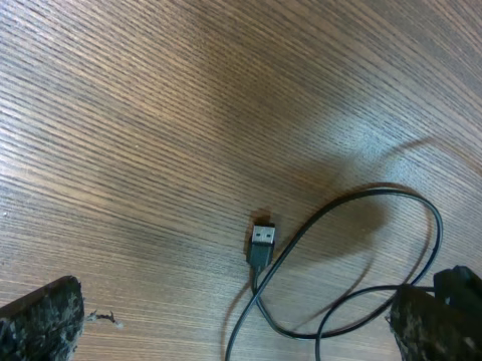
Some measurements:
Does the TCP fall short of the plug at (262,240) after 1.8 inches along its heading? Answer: Yep.
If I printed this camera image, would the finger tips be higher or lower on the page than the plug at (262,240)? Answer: Lower.
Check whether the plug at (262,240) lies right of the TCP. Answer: Yep.
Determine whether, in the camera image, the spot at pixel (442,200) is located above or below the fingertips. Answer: Above.
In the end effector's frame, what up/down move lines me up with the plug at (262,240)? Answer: 1.7 inches down.
